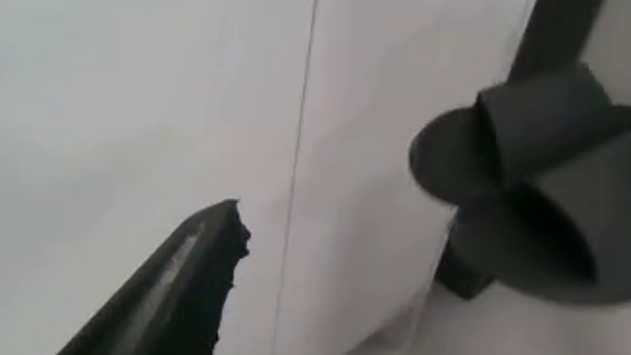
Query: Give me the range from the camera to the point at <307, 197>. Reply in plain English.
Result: Its depth is about 52.8 cm.
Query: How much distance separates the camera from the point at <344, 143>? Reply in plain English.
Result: Roughly 52.5 cm.
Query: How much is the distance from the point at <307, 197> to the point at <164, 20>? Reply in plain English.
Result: I get 21.6 cm.
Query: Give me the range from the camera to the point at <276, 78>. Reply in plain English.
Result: It's roughly 42.8 cm from the lens.
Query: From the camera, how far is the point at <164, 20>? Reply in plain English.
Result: Looks like 34.7 cm.
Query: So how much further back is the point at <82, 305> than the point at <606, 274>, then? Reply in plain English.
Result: Estimated 10.9 cm.
